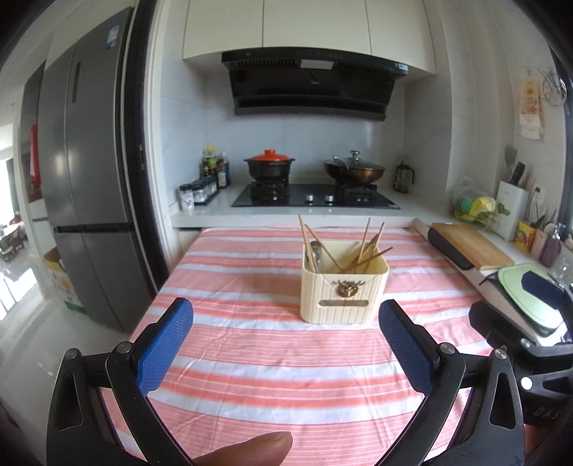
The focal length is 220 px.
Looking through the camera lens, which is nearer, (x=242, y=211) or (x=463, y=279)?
(x=463, y=279)

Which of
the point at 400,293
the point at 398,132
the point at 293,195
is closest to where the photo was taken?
the point at 400,293

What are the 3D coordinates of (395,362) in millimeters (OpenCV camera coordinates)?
(200, 228, 318)

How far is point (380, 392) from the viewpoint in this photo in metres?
0.270

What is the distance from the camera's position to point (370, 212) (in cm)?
87.6

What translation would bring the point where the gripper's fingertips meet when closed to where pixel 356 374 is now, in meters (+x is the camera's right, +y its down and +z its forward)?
(0.121, 0.196, 0.178)

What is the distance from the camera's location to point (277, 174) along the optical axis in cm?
102.8

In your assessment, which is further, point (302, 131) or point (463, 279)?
point (302, 131)

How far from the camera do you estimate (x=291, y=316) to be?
0.443 meters

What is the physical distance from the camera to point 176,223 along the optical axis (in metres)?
0.851

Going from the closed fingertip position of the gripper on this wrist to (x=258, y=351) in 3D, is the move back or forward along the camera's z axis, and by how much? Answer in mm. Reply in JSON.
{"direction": "forward", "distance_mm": 230}

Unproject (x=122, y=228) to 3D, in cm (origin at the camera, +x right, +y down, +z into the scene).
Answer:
(-72.6, -4.0, 79.7)

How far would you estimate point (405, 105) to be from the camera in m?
1.098

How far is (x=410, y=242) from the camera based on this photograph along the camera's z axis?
28.99 inches

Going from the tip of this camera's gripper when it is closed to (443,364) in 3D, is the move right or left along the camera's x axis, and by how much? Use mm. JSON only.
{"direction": "right", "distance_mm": 59}

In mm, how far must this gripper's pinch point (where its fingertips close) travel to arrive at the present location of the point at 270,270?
474

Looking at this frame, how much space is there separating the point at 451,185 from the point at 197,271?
115.7 centimetres

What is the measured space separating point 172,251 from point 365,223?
2.659 ft

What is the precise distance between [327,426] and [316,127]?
137.0 centimetres

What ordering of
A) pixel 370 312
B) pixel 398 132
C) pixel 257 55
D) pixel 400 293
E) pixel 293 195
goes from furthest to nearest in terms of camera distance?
pixel 398 132 → pixel 293 195 → pixel 257 55 → pixel 400 293 → pixel 370 312

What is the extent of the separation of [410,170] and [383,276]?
1.081 m

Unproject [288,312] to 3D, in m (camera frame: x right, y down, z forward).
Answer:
(0.007, 0.159, 0.454)

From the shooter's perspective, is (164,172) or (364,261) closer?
(364,261)

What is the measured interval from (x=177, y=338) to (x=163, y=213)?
0.823 metres

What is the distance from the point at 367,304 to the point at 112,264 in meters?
1.147

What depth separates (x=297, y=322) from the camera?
0.429 metres

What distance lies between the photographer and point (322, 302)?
1.316ft
